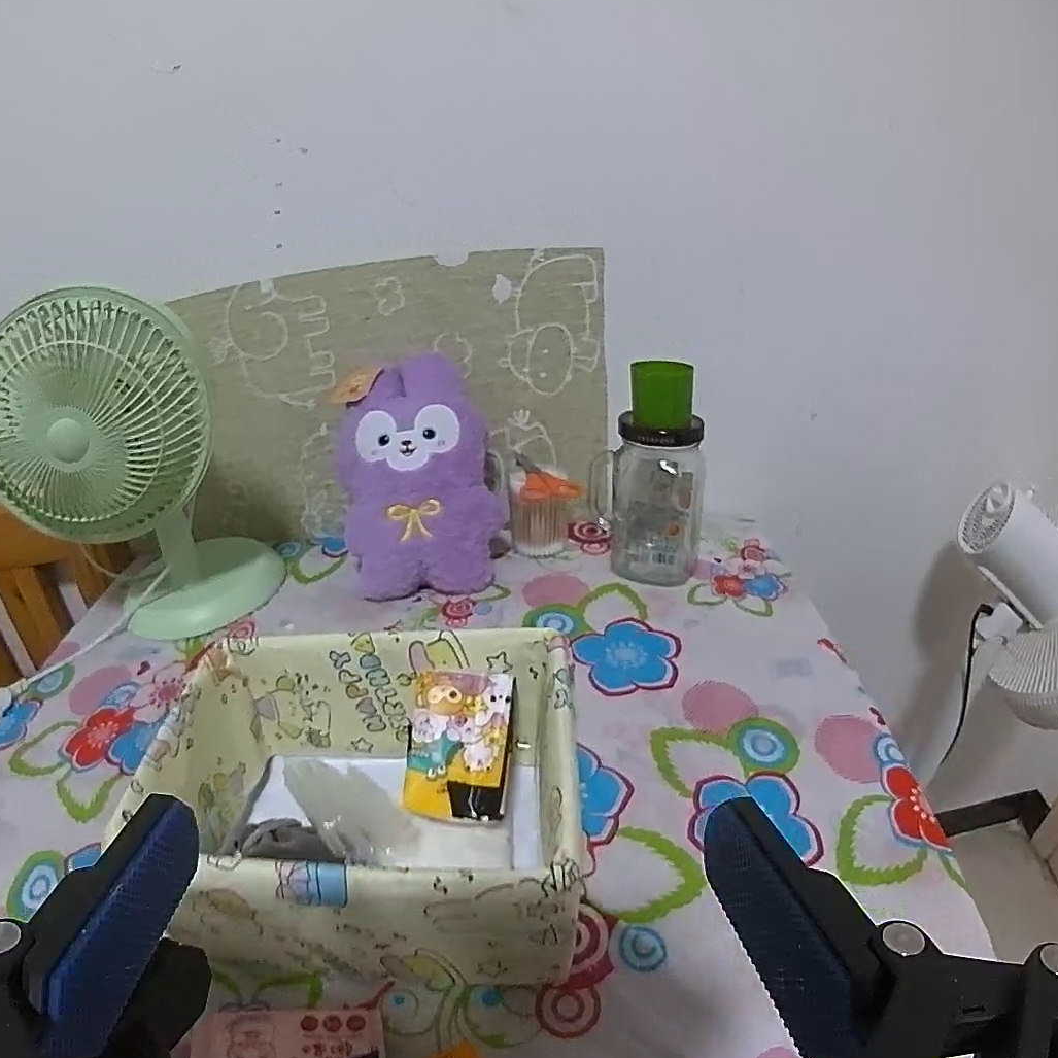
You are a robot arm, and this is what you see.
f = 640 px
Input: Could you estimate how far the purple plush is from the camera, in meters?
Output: 0.529 metres.
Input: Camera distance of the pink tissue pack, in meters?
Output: 0.230 metres.
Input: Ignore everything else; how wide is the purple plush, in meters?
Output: 0.124 metres.
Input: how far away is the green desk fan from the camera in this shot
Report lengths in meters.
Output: 0.379 metres.
